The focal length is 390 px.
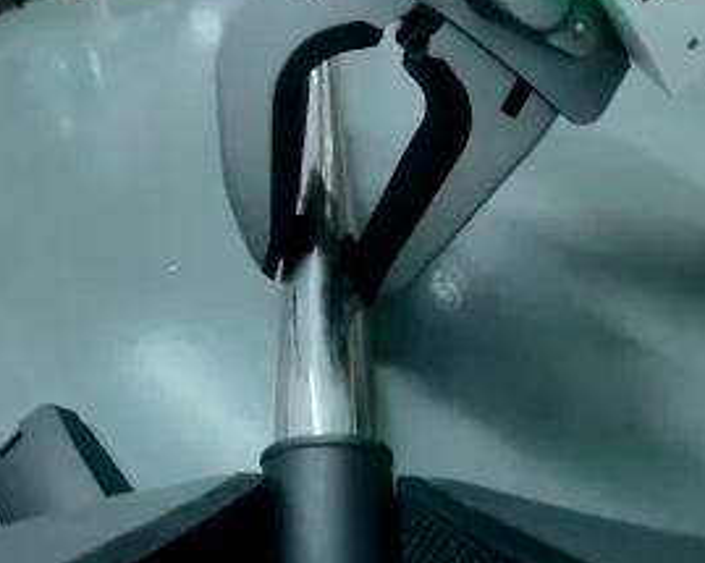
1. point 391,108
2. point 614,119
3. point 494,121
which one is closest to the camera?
point 494,121

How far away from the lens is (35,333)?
0.170 m

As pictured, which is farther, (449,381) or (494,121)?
(449,381)

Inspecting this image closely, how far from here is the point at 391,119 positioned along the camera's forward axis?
0.317 meters

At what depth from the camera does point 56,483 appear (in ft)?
0.339

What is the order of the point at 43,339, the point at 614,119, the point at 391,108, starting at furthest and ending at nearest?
the point at 614,119, the point at 391,108, the point at 43,339

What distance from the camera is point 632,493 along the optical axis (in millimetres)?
145

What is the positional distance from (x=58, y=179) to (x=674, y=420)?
42.3cm

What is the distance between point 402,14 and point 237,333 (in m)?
0.148

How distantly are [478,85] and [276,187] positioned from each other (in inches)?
2.84

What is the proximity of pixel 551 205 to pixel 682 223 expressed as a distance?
128 mm

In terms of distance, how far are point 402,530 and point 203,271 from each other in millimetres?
163

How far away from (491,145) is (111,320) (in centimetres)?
18.9

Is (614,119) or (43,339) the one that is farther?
(614,119)

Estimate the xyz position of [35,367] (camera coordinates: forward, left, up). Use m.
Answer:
(0.159, 0.157, -0.043)

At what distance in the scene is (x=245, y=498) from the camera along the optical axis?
0.292 feet

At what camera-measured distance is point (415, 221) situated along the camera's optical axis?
13.6cm

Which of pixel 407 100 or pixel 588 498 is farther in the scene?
pixel 407 100

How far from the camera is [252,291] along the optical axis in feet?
0.652

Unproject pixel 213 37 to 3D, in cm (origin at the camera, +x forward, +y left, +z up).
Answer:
(43.7, 17.2, 31.0)

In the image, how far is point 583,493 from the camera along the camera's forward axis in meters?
0.146

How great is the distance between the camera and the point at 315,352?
119 mm

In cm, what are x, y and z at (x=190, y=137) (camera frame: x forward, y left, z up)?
(28.6, 12.7, 11.5)
